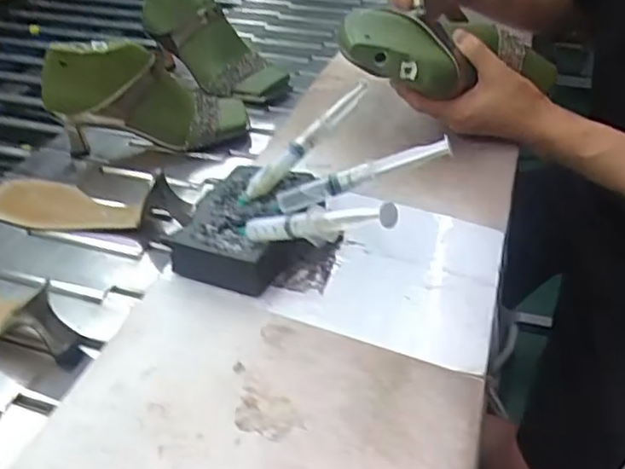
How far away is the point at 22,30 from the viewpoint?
117.7 centimetres

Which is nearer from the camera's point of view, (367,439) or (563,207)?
(367,439)

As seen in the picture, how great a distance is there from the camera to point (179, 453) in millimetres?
371

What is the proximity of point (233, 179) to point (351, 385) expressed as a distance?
0.222m

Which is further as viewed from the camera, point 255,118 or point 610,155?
point 255,118

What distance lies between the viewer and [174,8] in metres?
0.896

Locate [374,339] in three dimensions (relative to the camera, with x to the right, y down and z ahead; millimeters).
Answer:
(43, 73, 447)

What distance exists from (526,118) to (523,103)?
0.052 feet

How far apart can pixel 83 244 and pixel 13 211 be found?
10.5 centimetres

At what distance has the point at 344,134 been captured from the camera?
2.177 ft

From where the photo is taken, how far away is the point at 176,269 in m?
0.497

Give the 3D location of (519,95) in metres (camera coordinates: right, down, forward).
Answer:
(0.206, -0.138, 0.638)

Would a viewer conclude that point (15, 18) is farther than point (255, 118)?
Yes

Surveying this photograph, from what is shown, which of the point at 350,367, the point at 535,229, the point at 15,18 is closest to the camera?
the point at 350,367

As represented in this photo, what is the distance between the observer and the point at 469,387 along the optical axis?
1.364 ft

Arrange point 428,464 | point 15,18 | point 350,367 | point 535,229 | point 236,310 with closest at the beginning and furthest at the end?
point 428,464 → point 350,367 → point 236,310 → point 535,229 → point 15,18

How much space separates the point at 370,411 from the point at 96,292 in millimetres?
288

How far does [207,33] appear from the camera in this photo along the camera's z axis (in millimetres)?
899

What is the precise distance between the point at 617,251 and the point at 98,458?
74.9 cm

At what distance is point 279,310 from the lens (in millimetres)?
464

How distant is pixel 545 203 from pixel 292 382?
0.520 m

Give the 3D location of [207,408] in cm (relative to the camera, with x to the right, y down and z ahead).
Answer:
(-6.4, 10.6, 39.5)

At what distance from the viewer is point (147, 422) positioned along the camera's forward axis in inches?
15.27
